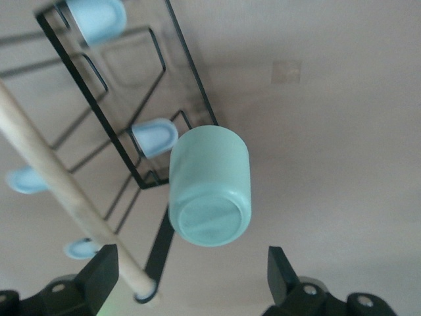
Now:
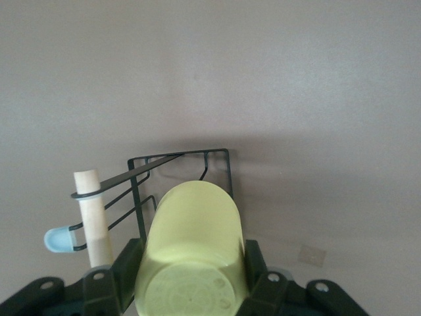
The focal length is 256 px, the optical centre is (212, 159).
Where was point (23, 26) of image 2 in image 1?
out of view
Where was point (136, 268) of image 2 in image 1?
on the gripper
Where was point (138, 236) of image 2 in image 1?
[94, 114]
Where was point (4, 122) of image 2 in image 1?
out of view
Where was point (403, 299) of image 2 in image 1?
[389, 89]
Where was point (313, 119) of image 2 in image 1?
out of view
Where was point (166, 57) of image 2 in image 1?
out of view
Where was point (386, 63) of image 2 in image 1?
out of view
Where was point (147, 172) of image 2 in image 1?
[69, 28]
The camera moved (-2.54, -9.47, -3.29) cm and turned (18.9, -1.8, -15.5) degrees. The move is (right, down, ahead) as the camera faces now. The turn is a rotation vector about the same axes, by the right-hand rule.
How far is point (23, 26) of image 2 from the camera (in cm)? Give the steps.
Match in image 1: out of view, so can't triangulate
Estimated depth ~ 34.1 cm
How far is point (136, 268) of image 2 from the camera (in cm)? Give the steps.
Match in image 1: it moves with the camera, so can't triangulate
Estimated depth ~ 14.0 cm
